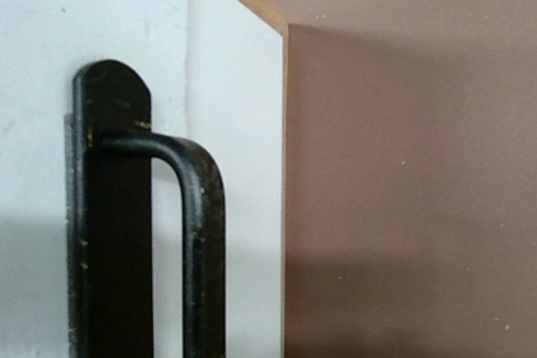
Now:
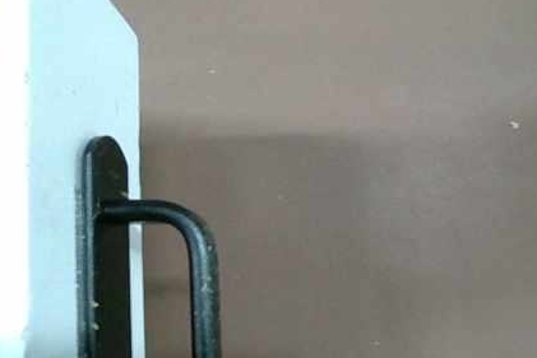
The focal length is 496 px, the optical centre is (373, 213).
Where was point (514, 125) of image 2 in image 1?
out of view
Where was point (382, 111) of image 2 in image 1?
out of view
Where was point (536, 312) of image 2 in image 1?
out of view
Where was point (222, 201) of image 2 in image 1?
[492, 140]
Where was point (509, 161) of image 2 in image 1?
out of view
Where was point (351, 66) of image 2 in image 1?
out of view
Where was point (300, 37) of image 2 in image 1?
out of view
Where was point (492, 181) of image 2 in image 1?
out of view
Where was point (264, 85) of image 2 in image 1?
out of view
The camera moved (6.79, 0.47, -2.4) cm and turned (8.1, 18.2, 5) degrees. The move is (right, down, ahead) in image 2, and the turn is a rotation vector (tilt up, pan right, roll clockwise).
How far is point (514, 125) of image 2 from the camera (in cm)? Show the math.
In image 1: out of view, so can't triangulate
Estimated depth ≈ 32.5 cm
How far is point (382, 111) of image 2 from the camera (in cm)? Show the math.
In image 1: out of view, so can't triangulate
Estimated depth ≈ 31.8 cm
